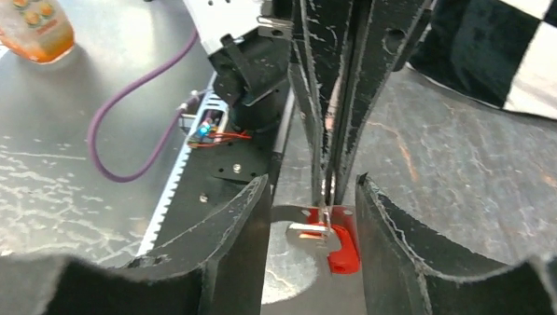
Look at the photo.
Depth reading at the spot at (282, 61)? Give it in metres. ~0.438 m
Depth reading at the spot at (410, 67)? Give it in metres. ~0.591 m
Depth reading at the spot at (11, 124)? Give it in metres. ~0.574 m
